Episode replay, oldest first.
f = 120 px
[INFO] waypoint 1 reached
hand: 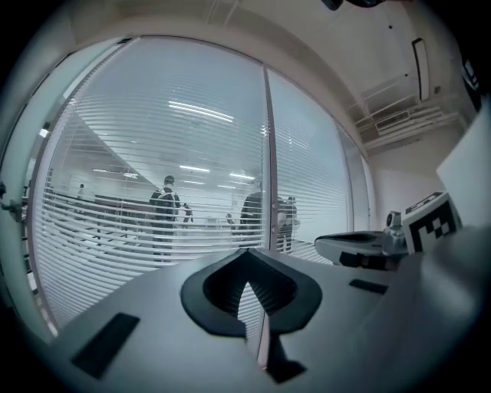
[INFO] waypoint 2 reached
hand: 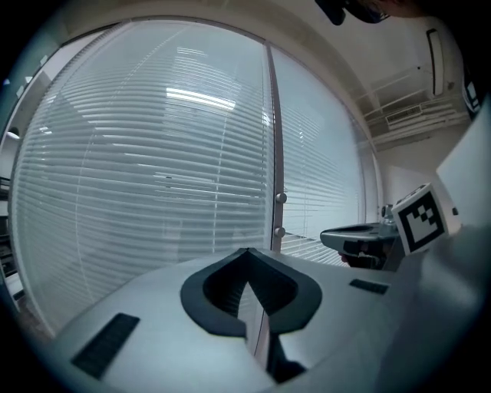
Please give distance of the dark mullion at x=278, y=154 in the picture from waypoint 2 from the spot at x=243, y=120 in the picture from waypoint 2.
Approximately 14.4cm.
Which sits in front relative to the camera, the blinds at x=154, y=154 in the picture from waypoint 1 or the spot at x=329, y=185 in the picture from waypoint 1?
The blinds at x=154, y=154 in the picture from waypoint 1.
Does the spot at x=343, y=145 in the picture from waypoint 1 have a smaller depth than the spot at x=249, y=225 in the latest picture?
No.
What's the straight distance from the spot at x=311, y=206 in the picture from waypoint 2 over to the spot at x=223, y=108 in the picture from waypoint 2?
Approximately 44.1cm.
